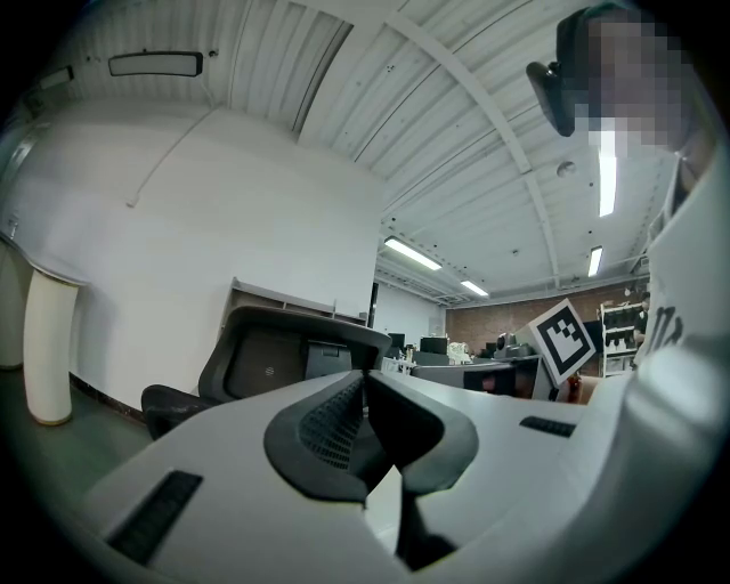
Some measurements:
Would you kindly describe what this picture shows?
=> A fisheye view from a gripper with dark fingers shows an office-like room with a black mesh chair, a white wall, a ribbed white ceiling, and a person at the upper right whose face is blurred.
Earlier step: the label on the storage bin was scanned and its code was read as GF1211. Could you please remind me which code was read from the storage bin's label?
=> The code read from the storage bin's label was GF1211.
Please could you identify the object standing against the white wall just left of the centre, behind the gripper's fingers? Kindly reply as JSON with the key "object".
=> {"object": "black mesh office chair"}
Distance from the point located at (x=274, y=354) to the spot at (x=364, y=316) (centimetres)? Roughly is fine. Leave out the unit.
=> 105
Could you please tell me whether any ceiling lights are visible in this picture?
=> Yes, there are.
